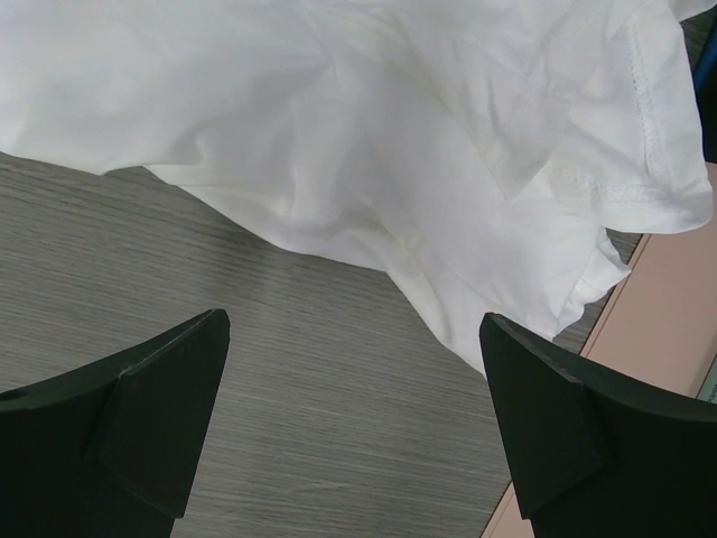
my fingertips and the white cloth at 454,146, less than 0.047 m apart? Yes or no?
No.

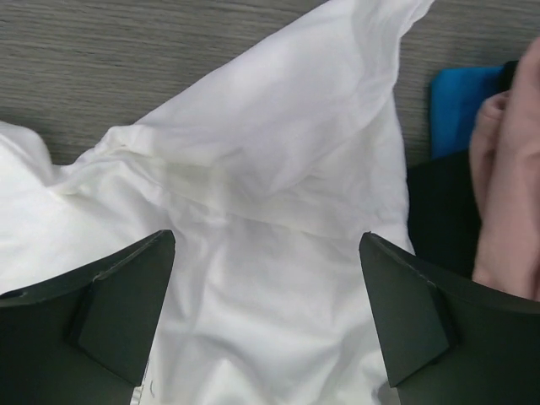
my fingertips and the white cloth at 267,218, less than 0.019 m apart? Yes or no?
No.

